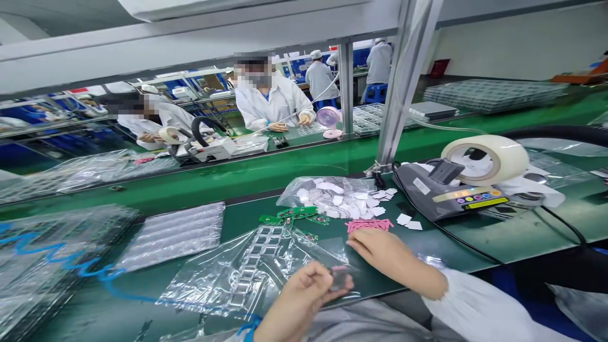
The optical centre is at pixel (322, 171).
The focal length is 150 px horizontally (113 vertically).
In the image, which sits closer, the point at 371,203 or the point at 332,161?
the point at 371,203

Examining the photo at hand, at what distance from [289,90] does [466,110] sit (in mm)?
1112

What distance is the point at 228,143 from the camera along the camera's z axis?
0.79 metres

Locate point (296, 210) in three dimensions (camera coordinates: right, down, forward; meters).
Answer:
(-0.078, 0.154, 0.448)

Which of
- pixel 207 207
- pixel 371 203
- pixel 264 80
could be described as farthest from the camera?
pixel 264 80

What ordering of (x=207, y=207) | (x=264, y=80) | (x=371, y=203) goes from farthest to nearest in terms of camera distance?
1. (x=264, y=80)
2. (x=207, y=207)
3. (x=371, y=203)

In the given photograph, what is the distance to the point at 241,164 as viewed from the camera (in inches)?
33.20

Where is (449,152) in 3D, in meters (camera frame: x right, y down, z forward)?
(0.271, -0.054, 0.320)

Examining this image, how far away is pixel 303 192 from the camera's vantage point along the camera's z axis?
1.628ft

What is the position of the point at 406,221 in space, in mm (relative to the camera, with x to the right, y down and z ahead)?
(215, 170, 385)

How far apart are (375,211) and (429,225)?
131mm

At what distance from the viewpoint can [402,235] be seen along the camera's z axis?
1.208ft

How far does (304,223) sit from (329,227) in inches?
2.83

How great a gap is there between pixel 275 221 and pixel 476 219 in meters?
0.53

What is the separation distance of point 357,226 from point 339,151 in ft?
1.98

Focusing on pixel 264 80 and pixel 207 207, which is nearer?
pixel 207 207

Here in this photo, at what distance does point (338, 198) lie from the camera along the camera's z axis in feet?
1.46

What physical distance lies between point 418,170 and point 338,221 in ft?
0.89

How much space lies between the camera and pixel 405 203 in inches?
17.17

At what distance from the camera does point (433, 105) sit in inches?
35.28

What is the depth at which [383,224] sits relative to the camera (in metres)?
0.39

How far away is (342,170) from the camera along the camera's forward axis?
1010mm
